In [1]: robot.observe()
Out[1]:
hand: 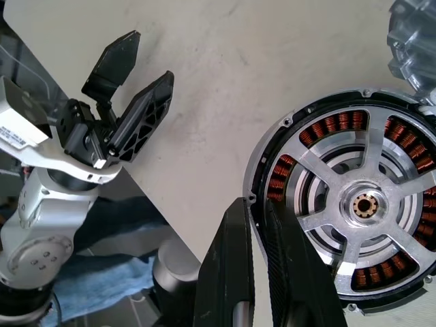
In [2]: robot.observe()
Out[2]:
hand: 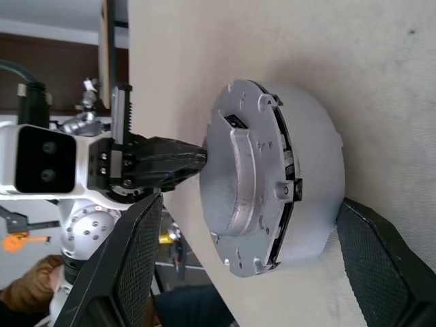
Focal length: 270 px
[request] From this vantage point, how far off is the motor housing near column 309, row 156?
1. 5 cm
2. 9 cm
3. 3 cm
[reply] 2. 9 cm
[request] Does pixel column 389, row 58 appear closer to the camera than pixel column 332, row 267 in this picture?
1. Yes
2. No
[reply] 1. Yes
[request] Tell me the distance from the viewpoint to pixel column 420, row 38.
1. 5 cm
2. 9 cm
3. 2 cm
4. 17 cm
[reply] 2. 9 cm
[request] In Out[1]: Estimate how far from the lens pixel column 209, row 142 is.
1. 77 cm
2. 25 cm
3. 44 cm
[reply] 2. 25 cm
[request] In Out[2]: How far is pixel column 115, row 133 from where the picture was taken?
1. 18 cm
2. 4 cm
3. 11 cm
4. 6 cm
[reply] 1. 18 cm
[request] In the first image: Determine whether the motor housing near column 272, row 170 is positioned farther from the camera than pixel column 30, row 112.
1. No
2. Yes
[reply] 1. No
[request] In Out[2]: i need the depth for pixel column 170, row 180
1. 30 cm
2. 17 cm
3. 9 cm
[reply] 2. 17 cm
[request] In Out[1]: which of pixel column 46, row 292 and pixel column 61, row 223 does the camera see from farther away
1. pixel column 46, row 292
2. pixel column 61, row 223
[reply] 1. pixel column 46, row 292
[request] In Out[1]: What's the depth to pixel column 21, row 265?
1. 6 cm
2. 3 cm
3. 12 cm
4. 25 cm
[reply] 4. 25 cm
